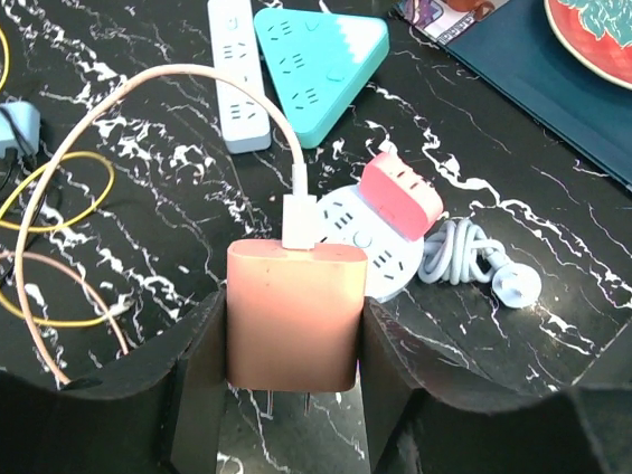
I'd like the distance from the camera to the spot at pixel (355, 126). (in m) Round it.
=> About 0.43 m from the camera.
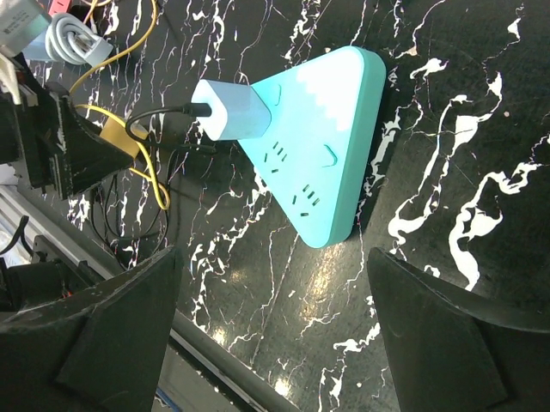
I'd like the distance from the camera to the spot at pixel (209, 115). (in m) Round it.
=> About 0.23 m from the camera.
